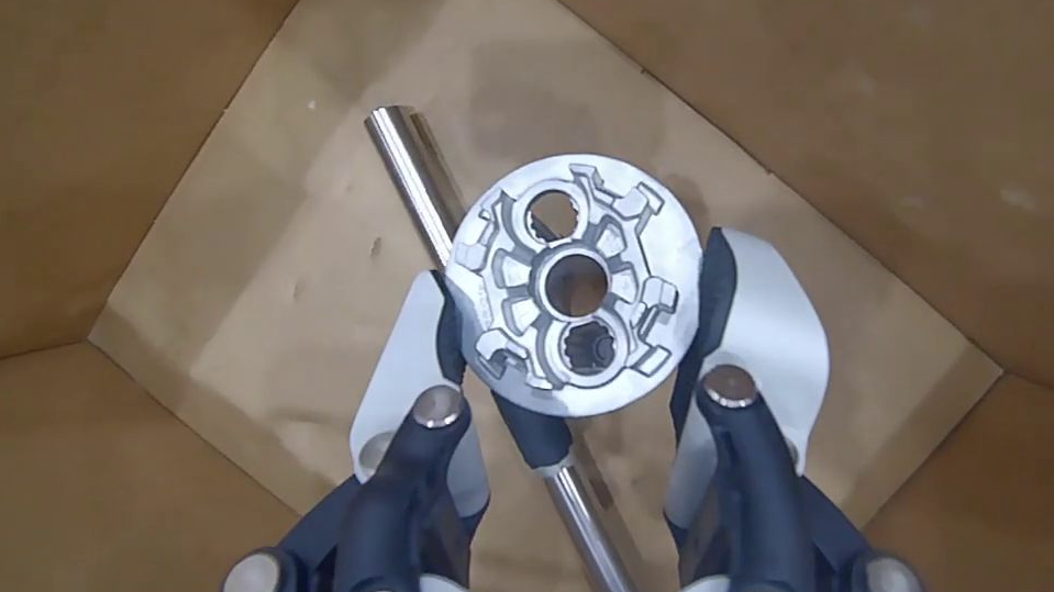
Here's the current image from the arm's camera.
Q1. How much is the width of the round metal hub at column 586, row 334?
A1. 5.2 cm

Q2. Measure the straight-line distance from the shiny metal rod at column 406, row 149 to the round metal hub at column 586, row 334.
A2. 10.8 cm

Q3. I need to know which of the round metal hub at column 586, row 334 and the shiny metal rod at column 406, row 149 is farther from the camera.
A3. the shiny metal rod

